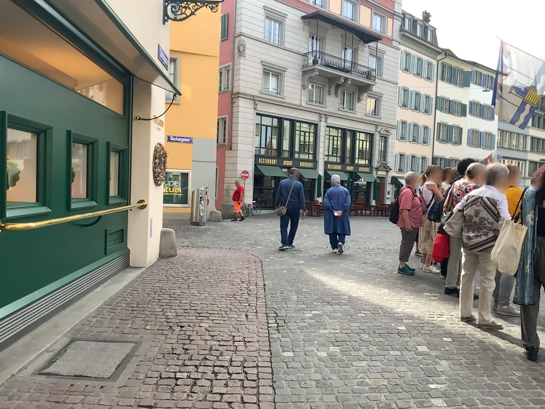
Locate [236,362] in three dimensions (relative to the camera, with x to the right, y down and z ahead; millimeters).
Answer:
(-239, 1183, 3412)

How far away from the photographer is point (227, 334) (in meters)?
4.00

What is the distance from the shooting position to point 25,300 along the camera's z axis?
372 cm

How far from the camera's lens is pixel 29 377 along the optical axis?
9.89 ft

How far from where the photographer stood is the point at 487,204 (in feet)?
13.9

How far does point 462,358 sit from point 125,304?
10.6ft

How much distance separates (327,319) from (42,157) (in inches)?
124

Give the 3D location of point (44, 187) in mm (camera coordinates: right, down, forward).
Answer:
(-2109, -163, 4285)

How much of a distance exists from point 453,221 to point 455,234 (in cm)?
16

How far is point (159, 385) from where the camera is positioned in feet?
9.79

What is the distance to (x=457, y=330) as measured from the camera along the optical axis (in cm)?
411

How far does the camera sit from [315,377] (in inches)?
126

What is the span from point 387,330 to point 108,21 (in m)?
3.55

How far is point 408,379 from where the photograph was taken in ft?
10.3

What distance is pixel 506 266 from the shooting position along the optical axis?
11.9 feet

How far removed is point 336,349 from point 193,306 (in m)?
1.72

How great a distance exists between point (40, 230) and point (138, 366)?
158cm

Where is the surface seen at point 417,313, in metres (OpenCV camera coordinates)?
(1.53, 1.11, 4.64)
